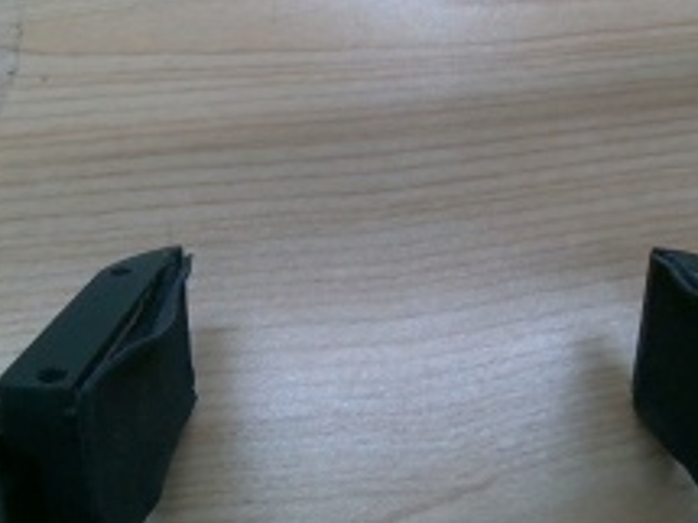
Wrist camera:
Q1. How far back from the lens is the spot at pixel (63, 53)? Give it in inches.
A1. approximately 5.3 in

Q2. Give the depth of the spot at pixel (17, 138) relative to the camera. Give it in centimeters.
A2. approximately 12.7 cm

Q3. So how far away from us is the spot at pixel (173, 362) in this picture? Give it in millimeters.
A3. approximately 83 mm

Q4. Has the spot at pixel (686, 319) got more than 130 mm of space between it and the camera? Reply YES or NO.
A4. NO

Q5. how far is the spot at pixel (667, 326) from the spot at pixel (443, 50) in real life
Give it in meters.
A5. approximately 0.073 m

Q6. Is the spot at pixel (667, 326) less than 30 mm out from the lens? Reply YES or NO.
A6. NO

